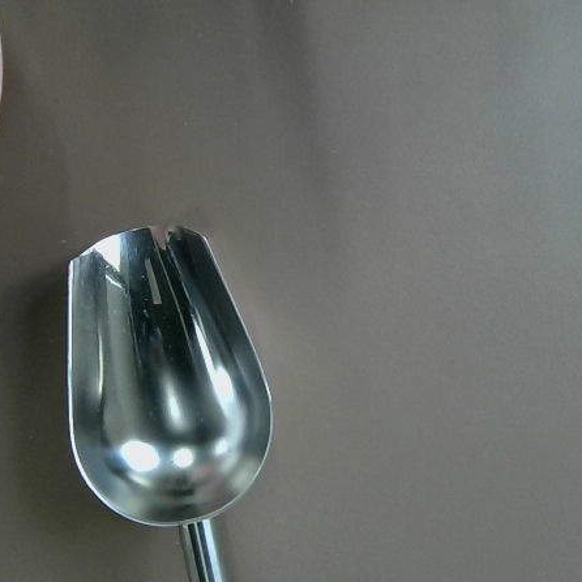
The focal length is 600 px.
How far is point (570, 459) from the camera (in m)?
0.349
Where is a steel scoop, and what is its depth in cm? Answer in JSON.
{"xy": [171, 411], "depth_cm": 30.8}
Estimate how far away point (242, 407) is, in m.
0.305
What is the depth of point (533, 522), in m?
0.351
